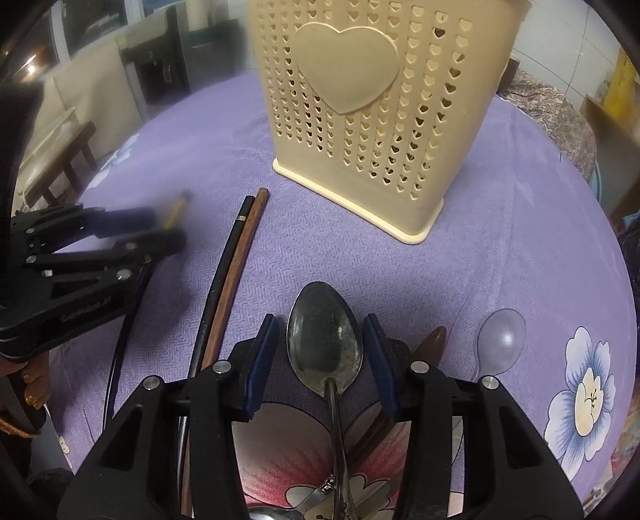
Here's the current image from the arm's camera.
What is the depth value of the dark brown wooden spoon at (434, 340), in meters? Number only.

0.116

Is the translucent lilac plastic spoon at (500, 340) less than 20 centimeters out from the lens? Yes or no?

Yes

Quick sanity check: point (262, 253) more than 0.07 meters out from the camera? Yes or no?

Yes

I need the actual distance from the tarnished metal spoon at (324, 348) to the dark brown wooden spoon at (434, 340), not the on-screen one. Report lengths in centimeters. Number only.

6.0

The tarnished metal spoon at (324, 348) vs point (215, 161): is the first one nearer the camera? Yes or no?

Yes

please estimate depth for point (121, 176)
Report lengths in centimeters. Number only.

20.1

